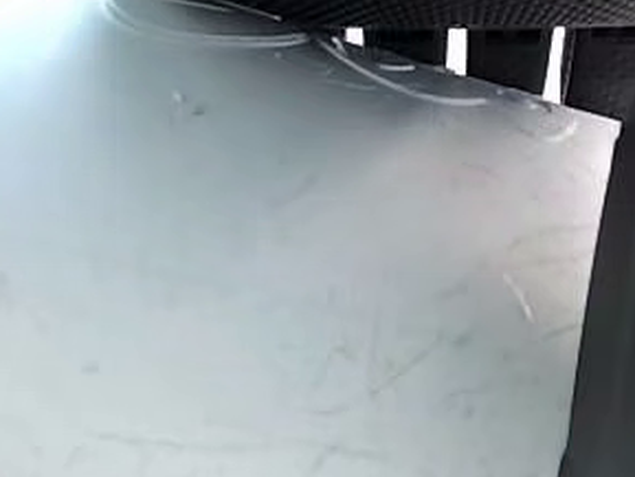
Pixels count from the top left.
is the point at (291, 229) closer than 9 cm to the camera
yes
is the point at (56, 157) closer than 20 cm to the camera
yes
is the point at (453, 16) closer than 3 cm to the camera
no
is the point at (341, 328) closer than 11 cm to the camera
yes
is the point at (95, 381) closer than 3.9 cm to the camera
no
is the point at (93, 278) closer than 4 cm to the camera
no
